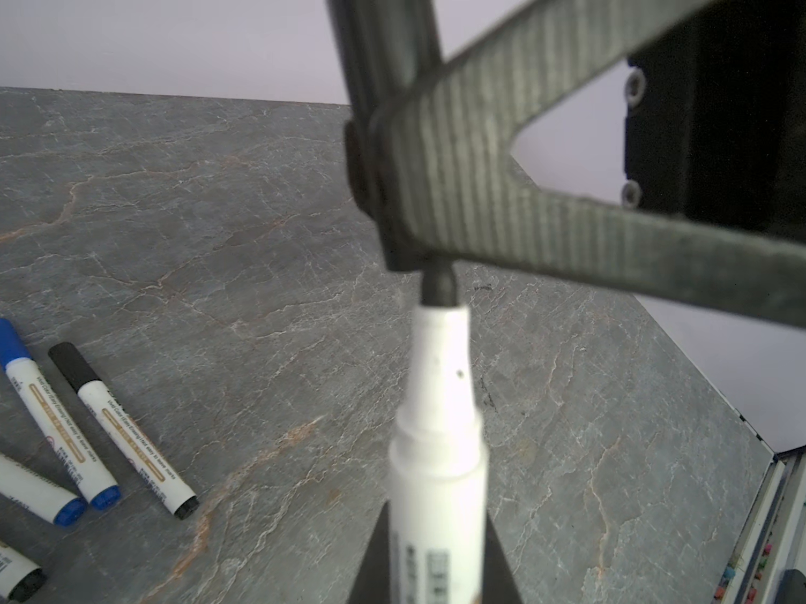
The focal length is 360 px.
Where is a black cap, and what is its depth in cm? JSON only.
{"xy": [66, 355], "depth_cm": 23.6}
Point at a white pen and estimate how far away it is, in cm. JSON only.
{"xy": [51, 510], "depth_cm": 19.6}
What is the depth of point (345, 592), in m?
0.233
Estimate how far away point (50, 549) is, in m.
0.196
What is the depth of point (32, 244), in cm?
27.6
